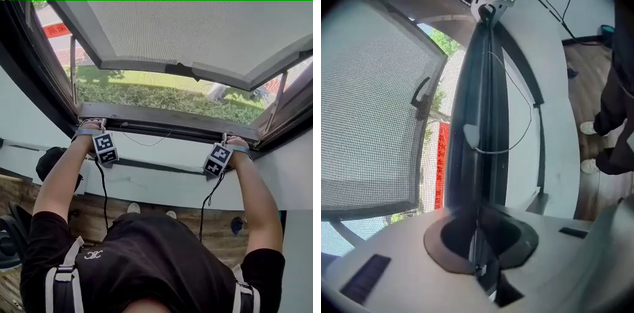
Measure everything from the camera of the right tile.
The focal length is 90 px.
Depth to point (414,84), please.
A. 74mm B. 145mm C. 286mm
C
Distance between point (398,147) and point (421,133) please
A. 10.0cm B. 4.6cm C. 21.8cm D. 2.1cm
A
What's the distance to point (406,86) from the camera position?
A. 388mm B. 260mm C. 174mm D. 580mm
B
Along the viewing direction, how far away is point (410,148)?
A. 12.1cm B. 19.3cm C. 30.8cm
C
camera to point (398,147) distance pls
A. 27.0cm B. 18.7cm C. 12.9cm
A
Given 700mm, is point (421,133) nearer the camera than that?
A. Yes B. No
A
